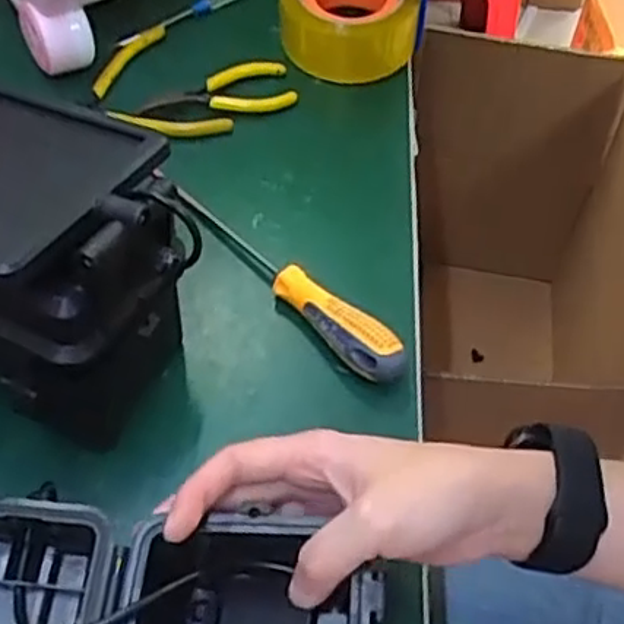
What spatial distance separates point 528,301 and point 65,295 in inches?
41.21

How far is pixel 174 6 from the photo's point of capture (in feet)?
2.207

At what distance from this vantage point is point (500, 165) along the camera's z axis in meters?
1.191

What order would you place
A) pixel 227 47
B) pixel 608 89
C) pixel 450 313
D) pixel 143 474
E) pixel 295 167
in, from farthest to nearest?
pixel 450 313 → pixel 608 89 → pixel 227 47 → pixel 295 167 → pixel 143 474

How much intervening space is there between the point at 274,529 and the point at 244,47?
1.341ft

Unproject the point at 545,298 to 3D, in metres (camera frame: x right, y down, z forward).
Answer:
(0.370, -0.022, 1.327)

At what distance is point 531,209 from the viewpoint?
1.247 m

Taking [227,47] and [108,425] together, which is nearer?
[108,425]

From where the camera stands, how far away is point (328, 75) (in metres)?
0.627

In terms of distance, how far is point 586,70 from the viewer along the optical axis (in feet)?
3.282

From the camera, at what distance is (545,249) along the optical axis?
1300 mm

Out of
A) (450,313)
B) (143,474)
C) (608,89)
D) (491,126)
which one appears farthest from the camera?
(450,313)

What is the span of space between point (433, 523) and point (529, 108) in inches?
33.51

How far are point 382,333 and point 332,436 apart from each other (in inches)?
4.68

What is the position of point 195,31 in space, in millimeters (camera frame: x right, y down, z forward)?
(-91, -219, 654)

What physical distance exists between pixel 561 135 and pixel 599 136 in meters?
0.049

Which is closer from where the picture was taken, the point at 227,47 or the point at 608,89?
the point at 227,47

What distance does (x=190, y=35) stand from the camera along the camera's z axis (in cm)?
65.3

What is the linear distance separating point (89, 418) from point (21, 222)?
142mm

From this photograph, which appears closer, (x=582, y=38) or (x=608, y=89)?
(x=608, y=89)

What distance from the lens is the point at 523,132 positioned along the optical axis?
1.130 m

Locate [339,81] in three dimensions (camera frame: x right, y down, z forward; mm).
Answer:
(21, -174, 630)

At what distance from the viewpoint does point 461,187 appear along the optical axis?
4.078ft
